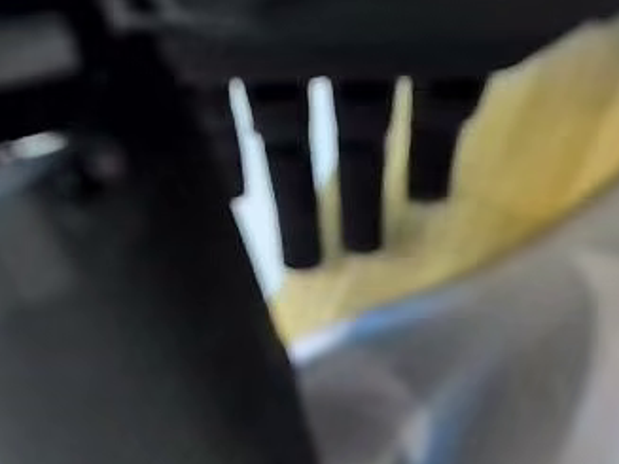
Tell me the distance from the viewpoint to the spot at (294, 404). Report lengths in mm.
82 mm
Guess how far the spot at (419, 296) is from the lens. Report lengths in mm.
187 mm
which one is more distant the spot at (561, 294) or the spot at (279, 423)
the spot at (561, 294)
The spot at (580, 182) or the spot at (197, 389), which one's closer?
the spot at (197, 389)
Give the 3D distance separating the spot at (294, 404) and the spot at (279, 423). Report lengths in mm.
5 mm
